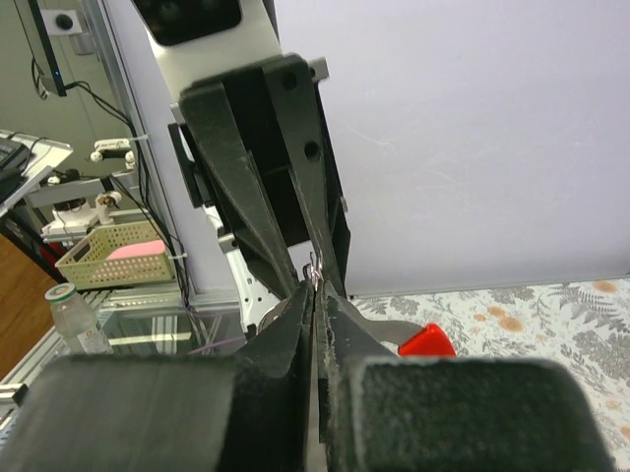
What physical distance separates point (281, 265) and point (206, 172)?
0.213 ft

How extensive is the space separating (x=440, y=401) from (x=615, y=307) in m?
0.882

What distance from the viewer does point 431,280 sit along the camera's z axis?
881 mm

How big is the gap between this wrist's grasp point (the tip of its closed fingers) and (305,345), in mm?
62

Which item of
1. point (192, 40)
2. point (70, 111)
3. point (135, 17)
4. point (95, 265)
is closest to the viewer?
point (192, 40)

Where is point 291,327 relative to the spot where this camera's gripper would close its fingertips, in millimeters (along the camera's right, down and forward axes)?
(-6, 3, -54)

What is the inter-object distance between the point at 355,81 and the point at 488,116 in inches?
10.06

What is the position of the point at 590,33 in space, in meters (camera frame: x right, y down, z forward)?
(0.457, -0.348, 0.641)

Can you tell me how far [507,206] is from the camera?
0.790 metres

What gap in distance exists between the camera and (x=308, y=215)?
0.570ft

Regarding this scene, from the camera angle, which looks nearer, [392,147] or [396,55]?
[396,55]

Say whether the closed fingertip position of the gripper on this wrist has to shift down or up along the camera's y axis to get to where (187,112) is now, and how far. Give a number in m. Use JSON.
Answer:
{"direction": "up", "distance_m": 0.075}

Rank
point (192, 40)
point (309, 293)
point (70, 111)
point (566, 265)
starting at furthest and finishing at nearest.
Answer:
1. point (70, 111)
2. point (566, 265)
3. point (192, 40)
4. point (309, 293)

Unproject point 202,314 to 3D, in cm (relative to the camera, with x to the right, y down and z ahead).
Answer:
(-25.7, 16.4, 85.2)

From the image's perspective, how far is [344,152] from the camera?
29.56 inches

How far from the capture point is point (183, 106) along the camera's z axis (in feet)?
0.548

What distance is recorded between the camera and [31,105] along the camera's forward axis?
211.1 cm

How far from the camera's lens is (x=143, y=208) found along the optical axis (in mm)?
777

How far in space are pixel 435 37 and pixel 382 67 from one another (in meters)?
0.099

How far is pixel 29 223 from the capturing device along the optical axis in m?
1.365

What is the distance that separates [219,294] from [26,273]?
158.5 centimetres

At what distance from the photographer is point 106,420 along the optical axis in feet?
0.102

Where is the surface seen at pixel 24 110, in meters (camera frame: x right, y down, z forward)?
(-1.641, -0.725, 2.123)

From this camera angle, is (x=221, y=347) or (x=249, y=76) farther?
(x=221, y=347)

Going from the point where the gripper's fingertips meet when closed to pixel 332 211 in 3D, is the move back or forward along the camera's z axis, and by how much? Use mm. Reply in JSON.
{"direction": "forward", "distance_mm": 52}

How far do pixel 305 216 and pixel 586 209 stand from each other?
2.732 ft
